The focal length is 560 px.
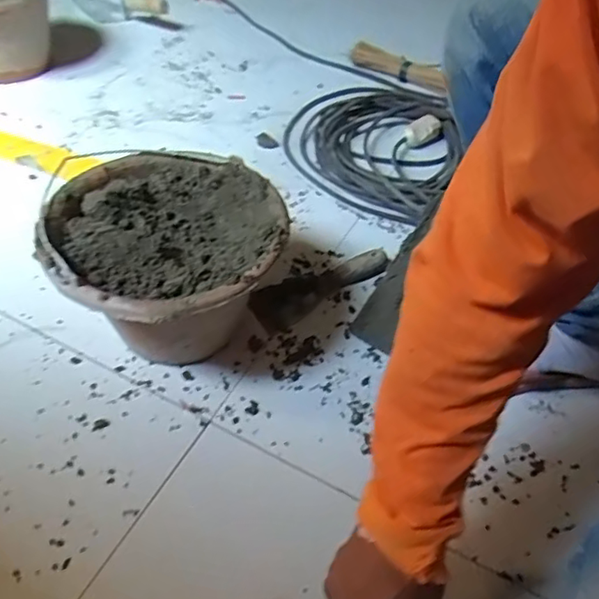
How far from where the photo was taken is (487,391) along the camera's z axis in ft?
1.206

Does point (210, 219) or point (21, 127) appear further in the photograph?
point (21, 127)

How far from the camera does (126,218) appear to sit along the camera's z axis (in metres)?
0.615

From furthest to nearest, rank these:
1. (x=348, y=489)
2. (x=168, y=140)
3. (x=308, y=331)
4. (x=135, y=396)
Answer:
(x=168, y=140) → (x=308, y=331) → (x=135, y=396) → (x=348, y=489)

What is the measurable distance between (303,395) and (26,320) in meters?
0.364

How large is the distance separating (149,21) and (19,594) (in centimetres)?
123.4

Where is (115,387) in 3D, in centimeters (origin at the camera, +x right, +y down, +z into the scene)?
(-21.2, 10.1, 64.1)

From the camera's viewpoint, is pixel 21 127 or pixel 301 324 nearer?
pixel 301 324

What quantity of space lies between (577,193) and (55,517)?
530mm

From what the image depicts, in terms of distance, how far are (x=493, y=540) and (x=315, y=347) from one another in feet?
0.933

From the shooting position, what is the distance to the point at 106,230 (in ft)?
1.915

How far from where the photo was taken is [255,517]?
551 millimetres

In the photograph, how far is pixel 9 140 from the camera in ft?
3.283

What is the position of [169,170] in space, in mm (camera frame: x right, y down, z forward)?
(-157, -156, 675)

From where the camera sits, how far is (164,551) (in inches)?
20.56

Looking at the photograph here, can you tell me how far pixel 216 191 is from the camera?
0.653m

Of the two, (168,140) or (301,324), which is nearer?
(301,324)

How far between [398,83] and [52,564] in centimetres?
103.2

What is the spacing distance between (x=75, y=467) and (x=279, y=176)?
21.90 inches

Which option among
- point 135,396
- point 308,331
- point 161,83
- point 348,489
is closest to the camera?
point 348,489

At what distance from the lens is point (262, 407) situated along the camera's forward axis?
0.627 meters

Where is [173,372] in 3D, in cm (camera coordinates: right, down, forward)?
(-14.8, 8.7, 65.8)

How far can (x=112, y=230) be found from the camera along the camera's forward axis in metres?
0.585
